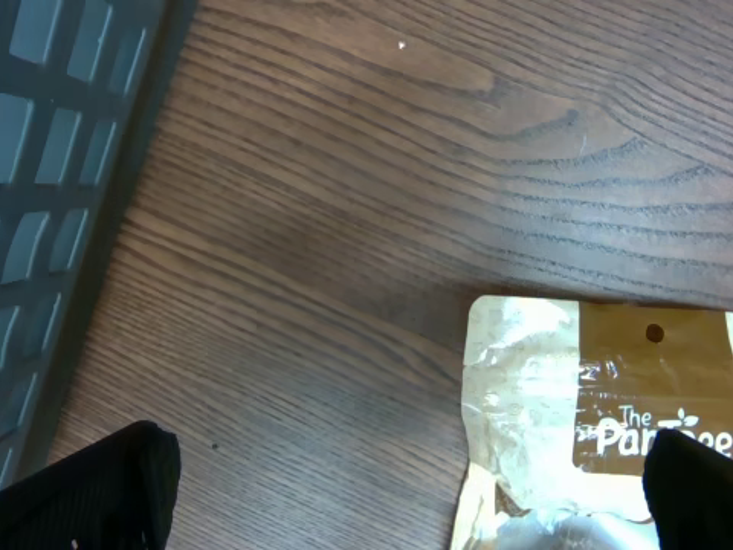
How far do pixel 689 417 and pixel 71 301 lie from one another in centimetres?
25.7

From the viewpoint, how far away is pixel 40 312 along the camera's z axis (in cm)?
20.2

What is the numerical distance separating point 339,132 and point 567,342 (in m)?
0.136

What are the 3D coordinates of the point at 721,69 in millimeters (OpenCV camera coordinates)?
(153, -89, 201)

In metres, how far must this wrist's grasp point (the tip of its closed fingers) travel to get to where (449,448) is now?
0.157

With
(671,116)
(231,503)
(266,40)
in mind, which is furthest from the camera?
(231,503)

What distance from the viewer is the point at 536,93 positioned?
0.215 m

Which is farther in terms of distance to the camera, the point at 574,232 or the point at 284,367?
the point at 284,367

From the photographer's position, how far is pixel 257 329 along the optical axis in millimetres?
248

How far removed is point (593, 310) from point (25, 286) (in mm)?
220

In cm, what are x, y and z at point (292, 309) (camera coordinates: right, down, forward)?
(-3.5, 1.7, 24.4)

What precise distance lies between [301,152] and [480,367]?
12.7 centimetres

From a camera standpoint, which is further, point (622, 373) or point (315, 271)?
point (315, 271)

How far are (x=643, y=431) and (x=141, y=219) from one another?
0.243m

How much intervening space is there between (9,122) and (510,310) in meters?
0.186

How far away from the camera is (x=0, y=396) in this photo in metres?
0.198

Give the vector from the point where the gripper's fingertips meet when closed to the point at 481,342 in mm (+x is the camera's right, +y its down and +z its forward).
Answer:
(42, -5, 111)

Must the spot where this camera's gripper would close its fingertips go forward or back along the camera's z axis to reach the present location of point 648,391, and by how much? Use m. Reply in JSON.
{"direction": "forward", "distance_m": 0.088}

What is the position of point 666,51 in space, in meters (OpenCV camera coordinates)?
(0.130, -0.097, 0.204)

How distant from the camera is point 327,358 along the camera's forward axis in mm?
244

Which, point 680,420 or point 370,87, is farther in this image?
point 370,87

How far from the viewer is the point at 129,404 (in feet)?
0.865

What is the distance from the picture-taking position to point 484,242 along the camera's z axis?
0.740 ft

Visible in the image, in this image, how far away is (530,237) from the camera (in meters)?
0.222

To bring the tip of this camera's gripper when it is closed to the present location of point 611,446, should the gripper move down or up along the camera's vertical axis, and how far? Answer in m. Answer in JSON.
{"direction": "down", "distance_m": 0.032}

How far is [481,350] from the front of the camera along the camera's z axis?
0.203m

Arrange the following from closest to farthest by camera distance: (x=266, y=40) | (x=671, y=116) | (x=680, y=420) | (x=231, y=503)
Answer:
(x=680, y=420) < (x=671, y=116) < (x=266, y=40) < (x=231, y=503)
